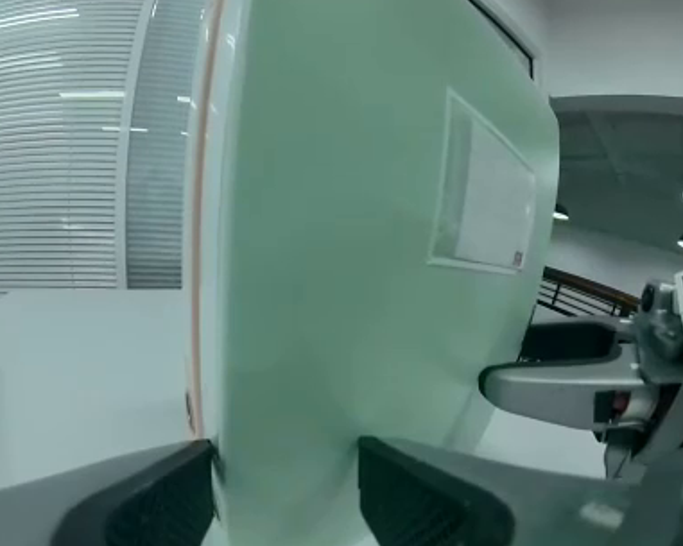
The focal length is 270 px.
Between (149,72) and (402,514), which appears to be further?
(149,72)

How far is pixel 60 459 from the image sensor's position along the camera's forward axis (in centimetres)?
11.5

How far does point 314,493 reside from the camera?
8.6 centimetres

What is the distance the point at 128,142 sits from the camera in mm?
575

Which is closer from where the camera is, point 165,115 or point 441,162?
point 441,162

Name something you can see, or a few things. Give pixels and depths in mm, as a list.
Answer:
- box (366, 258): 78 mm

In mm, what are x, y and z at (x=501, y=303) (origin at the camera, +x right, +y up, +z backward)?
(83, -14, -136)

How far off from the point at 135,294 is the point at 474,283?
0.649 metres

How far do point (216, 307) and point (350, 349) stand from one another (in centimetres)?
4.2

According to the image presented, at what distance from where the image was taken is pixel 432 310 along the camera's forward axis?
0.104 metres

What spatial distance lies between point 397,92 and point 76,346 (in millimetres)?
466

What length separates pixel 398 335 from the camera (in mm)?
94

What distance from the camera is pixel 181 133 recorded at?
65.7cm

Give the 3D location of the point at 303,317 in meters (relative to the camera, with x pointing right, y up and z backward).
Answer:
(-0.010, -0.012, -0.069)

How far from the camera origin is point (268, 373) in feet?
0.218

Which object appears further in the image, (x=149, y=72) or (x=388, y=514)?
(x=149, y=72)

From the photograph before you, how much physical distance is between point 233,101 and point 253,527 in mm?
140

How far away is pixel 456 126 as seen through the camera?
92 millimetres
